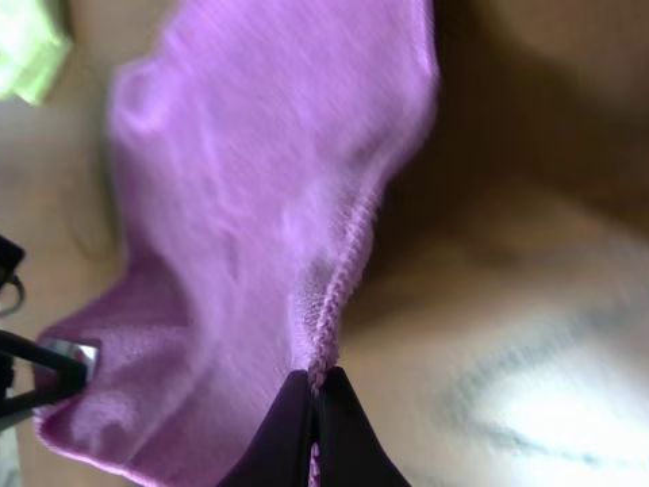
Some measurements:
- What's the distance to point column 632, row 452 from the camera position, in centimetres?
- 13.1 cm
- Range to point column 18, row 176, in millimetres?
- 628 mm
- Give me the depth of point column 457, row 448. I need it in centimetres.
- 17.0 cm
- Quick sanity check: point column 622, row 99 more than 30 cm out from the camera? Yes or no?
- No
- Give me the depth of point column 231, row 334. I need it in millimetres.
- 250 mm
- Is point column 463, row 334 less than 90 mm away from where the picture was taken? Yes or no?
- No
